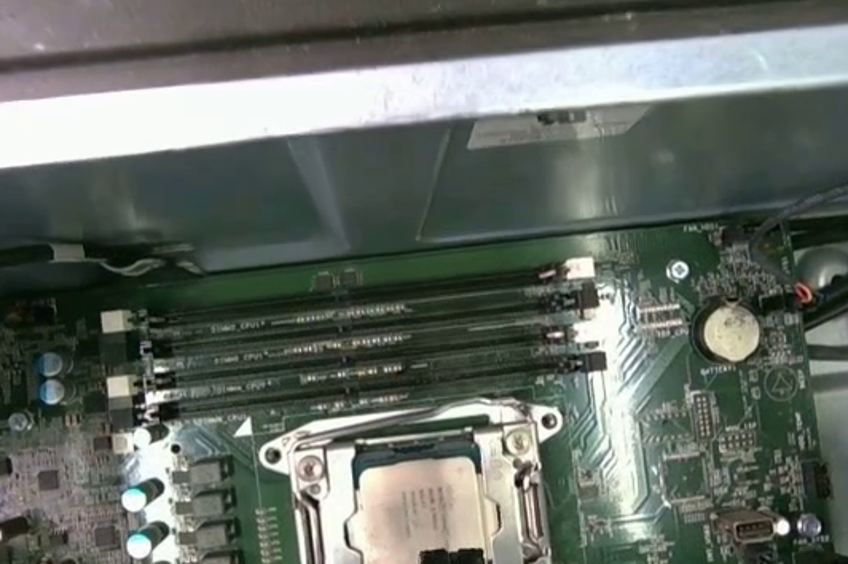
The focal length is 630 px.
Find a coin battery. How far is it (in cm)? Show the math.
Pixel: (729, 329)
Endpoints: (692, 325), (760, 335)
Size in pixels = √((760 - 692)² + (335 - 325)²) = 69 px
True size ≈ 2.3 cm
Distance from the camera = focal length · true size / size in pixels = 630 · 2.3 / 69 = 21.0 cm
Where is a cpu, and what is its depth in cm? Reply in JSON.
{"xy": [423, 509], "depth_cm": 20.8}
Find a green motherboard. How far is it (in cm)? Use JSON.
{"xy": [670, 418], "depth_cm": 22.2}
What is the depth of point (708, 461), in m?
0.22
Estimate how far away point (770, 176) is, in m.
0.17
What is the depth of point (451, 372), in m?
0.22
